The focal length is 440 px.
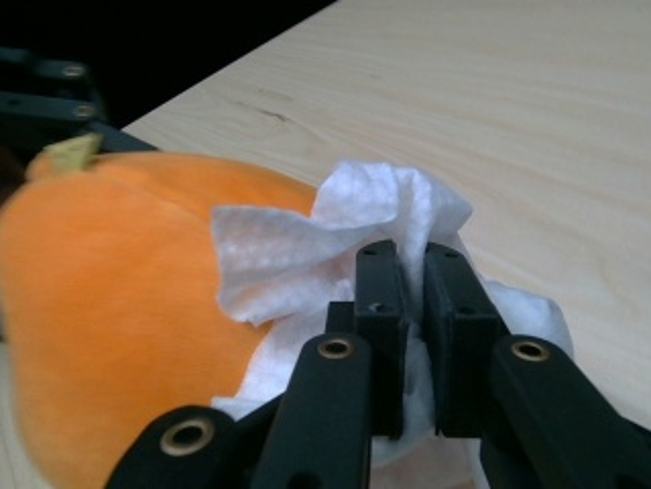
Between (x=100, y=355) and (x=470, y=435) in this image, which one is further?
(x=100, y=355)

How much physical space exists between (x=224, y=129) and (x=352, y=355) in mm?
364

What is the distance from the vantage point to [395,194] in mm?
113

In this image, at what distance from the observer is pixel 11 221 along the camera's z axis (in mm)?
104

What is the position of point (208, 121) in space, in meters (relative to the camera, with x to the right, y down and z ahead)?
(-0.109, -0.116, 0.424)

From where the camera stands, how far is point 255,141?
361 mm

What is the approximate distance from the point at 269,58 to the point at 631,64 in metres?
0.360

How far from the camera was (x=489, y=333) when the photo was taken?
0.071m

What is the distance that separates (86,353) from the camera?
11.5cm

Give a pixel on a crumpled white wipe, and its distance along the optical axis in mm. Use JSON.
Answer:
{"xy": [359, 239], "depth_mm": 106}

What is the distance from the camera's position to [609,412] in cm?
5.1

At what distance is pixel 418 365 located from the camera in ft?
0.283

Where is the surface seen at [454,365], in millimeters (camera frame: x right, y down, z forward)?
(22, 20, 73)

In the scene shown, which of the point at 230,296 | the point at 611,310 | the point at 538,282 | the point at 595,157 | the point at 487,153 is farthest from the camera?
the point at 487,153

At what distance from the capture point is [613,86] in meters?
0.254

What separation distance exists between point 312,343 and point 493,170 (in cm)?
20.0

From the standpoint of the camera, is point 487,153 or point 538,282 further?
point 487,153
